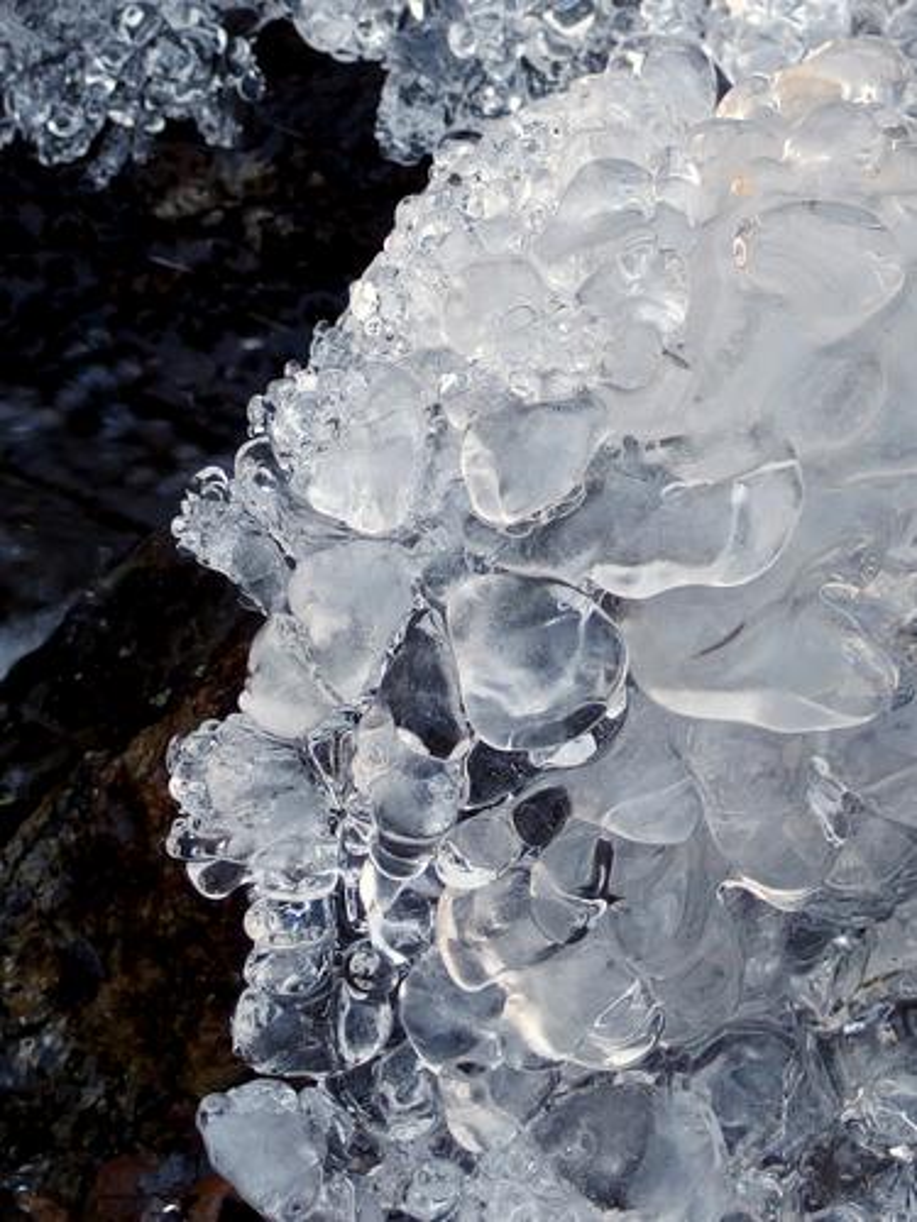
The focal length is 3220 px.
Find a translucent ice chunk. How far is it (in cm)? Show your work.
Position in the image: (531, 658)
Edges: (458, 585), (592, 722)
Apparent span = √((592 − 458)² + (722 − 585)²) = 192 px
Real span ≈ 4.2 cm
Depth = focal length × real span / apparent span = 3220 × 4.2 / 192 = 70.4 cm
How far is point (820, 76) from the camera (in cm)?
78.0
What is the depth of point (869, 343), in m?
0.717
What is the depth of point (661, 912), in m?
0.757
